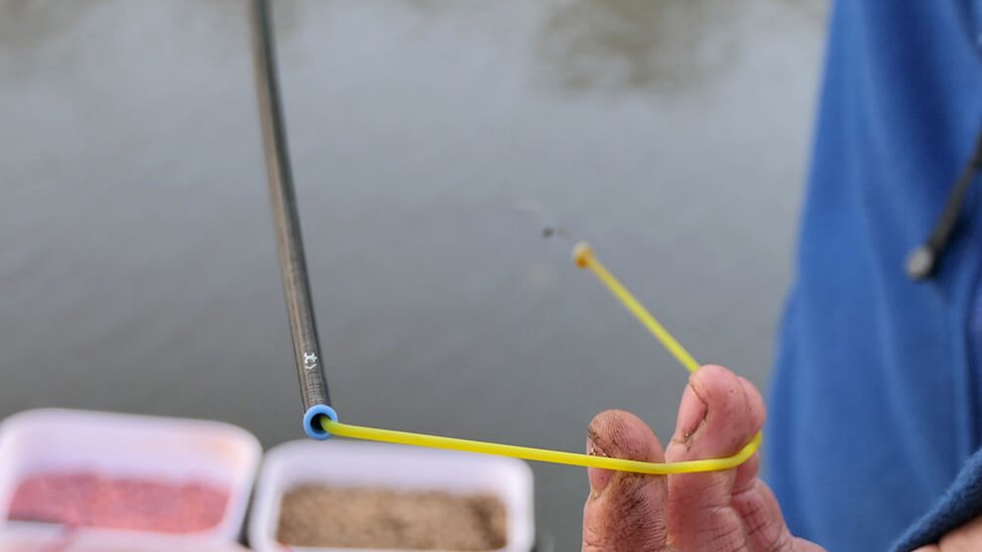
Along the camera's viewing axis, the yellow elastic loop seen at [558, 455] is 12 in out.
